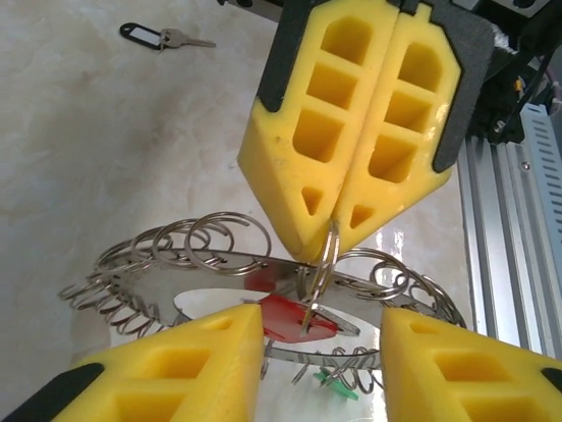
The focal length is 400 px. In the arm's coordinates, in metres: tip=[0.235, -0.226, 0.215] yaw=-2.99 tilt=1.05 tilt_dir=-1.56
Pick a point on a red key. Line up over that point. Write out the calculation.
Red key: pixel (283, 314)
Going straight down, the gripper lands at: (295, 352)
Gap right in the image ≈ -0.006 m
Gap up in the image ≈ 0.008 m
Image right, in the arm's axes = (cos(yaw), sin(yaw)) = (cos(-2.99), sin(-2.99)) = (-0.989, -0.151)
Image up, in the arm's axes = (-sin(yaw), cos(yaw)) = (0.151, -0.989)
Move = gap right × image right + gap up × image up = -0.006 × (-0.989, -0.151) + 0.008 × (0.151, -0.989) = (0.007, -0.007) m
Target = tip + move = (0.235, -0.226) + (0.007, -0.007) = (0.242, -0.233) m
Distance to move = √(0.007² + (-0.007)²) = 0.010 m
Lined up already (within 0.02 m)? 0.010 < 0.02, so yes
